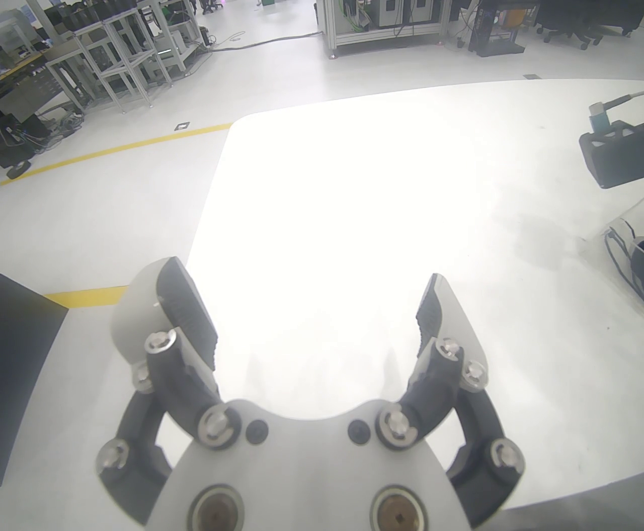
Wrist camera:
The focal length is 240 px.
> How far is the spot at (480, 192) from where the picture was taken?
0.29 m.
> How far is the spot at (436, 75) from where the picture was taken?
1.99 m.
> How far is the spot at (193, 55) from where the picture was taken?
3.24 m.
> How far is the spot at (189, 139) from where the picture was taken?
1.92 m.
